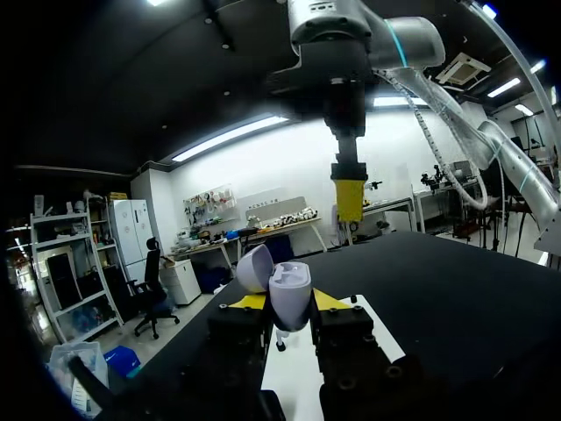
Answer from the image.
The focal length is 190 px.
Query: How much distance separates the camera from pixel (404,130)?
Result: Close to 2.73 m.
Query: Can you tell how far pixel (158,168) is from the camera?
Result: 3.03 m or so.
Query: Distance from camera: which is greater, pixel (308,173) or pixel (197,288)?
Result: Pixel (308,173) is further away.
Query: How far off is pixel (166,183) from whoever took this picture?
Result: Roughly 3.27 m.
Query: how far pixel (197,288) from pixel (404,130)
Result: ~4.56 m
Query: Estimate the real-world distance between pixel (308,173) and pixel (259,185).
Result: Around 0.88 m.
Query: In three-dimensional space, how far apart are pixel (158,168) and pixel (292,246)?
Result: My estimate is 3.23 m.
